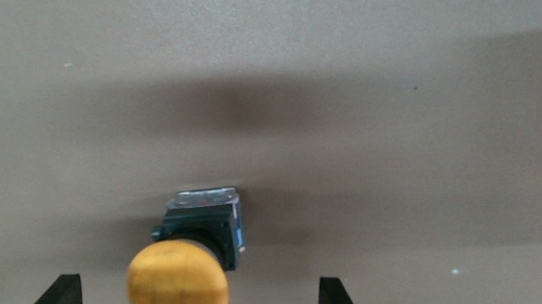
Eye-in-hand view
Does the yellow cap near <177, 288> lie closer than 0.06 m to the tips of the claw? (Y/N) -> Y
